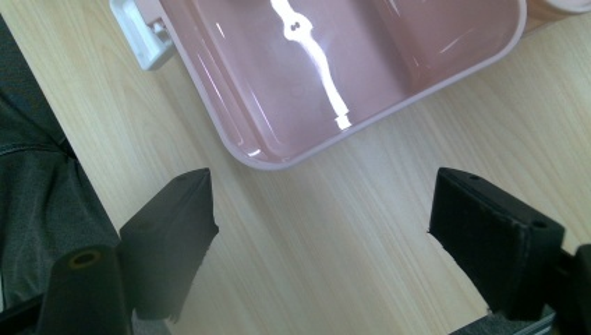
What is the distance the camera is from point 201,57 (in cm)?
26.7

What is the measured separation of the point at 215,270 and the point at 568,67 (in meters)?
0.360

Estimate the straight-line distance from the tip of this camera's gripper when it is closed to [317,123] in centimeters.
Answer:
16.6

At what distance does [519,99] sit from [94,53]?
385 mm

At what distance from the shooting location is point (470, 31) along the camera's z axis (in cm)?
18.1

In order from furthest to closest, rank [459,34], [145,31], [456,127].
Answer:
[456,127] > [459,34] > [145,31]

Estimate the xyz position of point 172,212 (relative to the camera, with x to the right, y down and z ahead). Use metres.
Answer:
(-0.029, 0.011, 0.072)

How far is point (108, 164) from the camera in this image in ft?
0.911

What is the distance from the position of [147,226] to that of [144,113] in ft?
0.794

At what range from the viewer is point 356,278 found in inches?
10.79

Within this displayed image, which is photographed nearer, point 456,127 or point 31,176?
point 456,127

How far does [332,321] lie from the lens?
27.6cm

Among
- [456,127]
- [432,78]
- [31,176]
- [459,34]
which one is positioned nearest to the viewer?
[459,34]

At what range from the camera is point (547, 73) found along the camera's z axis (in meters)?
0.264

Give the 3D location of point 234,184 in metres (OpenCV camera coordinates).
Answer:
(-0.054, 0.016, 0.274)

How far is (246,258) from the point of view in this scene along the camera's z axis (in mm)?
276

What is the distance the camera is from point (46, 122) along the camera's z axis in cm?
37.8

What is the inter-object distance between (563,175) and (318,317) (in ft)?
0.828

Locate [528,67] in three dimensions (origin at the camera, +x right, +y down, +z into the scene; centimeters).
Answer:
(20.5, -8.7, 26.4)

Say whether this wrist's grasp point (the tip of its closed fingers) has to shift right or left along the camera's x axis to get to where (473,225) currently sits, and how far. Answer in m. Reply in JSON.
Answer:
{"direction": "right", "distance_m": 0.038}

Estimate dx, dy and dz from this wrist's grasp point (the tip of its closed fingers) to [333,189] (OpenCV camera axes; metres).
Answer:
(0.026, 0.013, 0.160)

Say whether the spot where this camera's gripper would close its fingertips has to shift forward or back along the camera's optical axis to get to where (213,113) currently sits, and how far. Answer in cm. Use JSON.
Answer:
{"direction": "forward", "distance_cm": 3.2}

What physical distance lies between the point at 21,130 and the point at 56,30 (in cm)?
16.5

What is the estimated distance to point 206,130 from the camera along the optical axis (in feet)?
0.898

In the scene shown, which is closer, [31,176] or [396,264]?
[396,264]

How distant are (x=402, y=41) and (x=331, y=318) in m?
0.256
